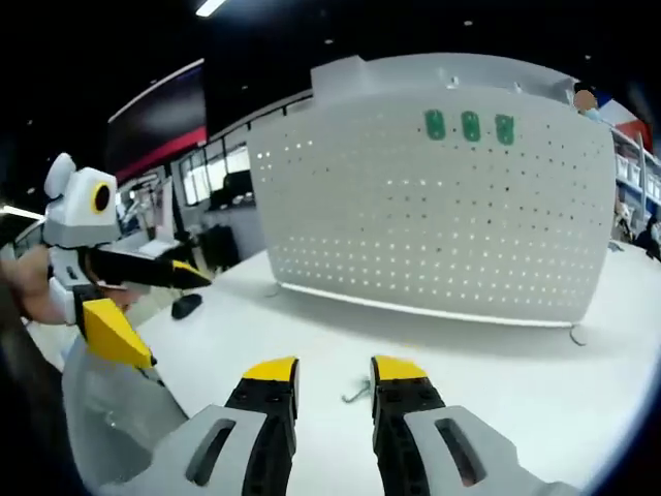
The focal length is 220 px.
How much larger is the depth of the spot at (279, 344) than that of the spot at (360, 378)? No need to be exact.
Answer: 8 cm
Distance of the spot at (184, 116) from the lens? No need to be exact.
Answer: 48 cm
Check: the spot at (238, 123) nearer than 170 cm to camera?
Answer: no
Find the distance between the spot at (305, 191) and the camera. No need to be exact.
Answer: 39 cm
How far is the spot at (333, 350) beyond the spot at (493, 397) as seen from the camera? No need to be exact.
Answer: 14 cm
